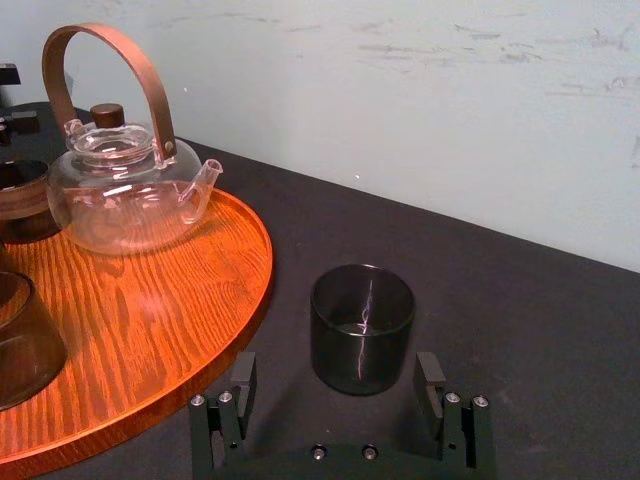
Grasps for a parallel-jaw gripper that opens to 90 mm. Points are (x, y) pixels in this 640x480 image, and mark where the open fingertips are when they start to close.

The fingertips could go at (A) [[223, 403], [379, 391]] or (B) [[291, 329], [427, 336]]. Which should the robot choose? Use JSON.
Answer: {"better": "B", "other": "slips"}

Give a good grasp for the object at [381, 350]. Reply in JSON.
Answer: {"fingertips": [[295, 321], [425, 338]]}

